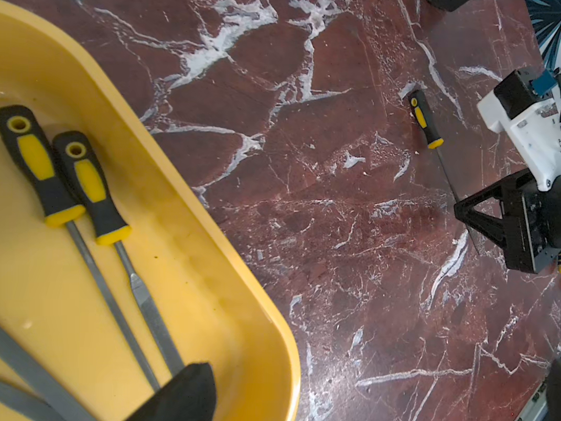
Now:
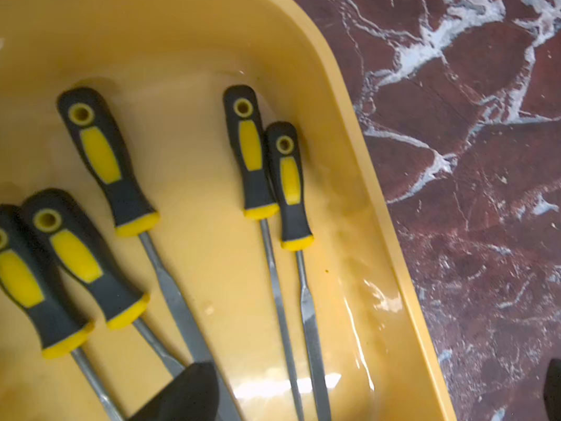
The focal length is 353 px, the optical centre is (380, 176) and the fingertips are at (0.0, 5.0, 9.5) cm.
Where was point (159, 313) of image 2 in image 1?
out of view
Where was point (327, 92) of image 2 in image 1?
[102, 98]
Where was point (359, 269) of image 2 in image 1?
[186, 245]
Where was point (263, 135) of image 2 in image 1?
[50, 146]
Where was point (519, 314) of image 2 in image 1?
[354, 249]
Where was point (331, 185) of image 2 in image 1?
[135, 178]
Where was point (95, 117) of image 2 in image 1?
out of view
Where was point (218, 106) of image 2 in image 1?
out of view
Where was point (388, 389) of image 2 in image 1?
[244, 341]
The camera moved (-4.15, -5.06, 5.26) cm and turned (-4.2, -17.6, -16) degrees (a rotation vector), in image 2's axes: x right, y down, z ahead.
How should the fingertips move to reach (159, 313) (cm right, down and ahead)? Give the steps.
Same point in image 1: out of view, so can't triangulate
Depth by eye ≈ 16.5 cm
Right of the camera ≈ -10.4 cm
Down from the camera ≈ 6.0 cm
From the fingertips = (right, down, depth) − fingertips = (-10.4, 6.0, 16.5) − (0.0, 5.0, 9.5) = (-10.4, 1.0, 7.0) cm
Between the fingers? no
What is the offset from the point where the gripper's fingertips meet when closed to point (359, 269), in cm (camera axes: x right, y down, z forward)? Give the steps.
Same point in image 1: (186, 245)
Lens distortion: small
Corrected for the turn = (186, 245) rotated by (4.2, 17.6, 16) degrees = (303, 177)
Disparity in y = 177 − 269 = -92 px
Pixels from centre = 177 − 176 = 1 px
Depth = (focal length × move down − pixels from centre × move ahead) ÷ disparity = (353 × (-5.06) − 1 × 5.26) ÷ (-92) = (-1786.18 − 5.26) ÷ (-92) = -1791.44 ÷ (-92) = 19.5 cm
Right of the camera ≈ -1.1 cm
Down from the camera ≈ 4.9 cm
From the fingertips = (right, down, depth) − fingertips = (-1.1, 4.9, 19.5) − (0.0, 5.0, 9.5) = (-1.1, -0.1, 10.0) cm
Between the fingers? no
